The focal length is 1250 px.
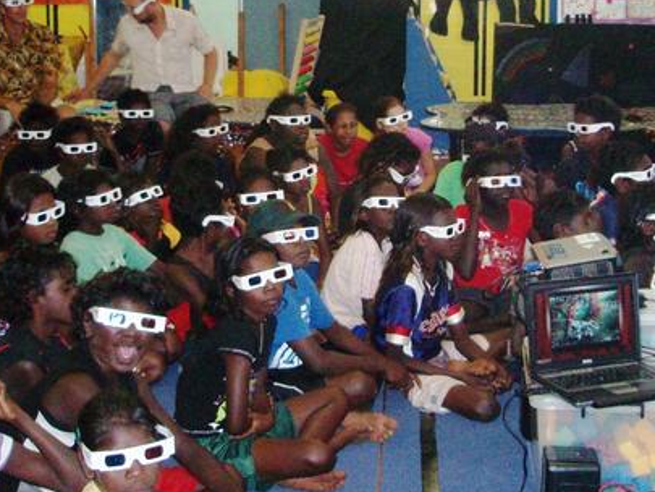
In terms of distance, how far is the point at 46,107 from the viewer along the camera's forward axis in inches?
286

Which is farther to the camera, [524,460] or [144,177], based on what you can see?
[144,177]

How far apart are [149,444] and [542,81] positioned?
251 inches

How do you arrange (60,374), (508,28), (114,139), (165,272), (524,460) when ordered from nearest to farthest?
(60,374)
(524,460)
(165,272)
(114,139)
(508,28)

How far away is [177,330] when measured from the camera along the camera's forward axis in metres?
5.70

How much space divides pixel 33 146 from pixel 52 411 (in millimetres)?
3482

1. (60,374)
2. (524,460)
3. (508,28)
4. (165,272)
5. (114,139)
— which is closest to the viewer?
(60,374)

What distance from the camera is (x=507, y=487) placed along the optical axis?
4.51 metres

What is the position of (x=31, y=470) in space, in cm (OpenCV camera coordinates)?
(-80, 60, 339)

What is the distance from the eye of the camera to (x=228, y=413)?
167 inches

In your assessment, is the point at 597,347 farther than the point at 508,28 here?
No

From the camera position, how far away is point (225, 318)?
14.6ft

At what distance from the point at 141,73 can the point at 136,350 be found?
4.93 metres

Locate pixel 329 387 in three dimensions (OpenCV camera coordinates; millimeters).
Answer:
(6, 551, 4879)

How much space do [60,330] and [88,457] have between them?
1.29 meters

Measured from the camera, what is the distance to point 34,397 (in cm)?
378

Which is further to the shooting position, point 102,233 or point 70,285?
point 102,233

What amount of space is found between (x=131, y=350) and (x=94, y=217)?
5.69ft

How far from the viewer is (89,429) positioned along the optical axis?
3.03 metres

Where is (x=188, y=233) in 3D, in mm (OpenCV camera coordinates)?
(-673, -59, 6073)

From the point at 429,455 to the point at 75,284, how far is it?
5.01 feet

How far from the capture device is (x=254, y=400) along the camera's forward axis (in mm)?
4501

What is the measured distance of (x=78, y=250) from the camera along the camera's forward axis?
536 cm
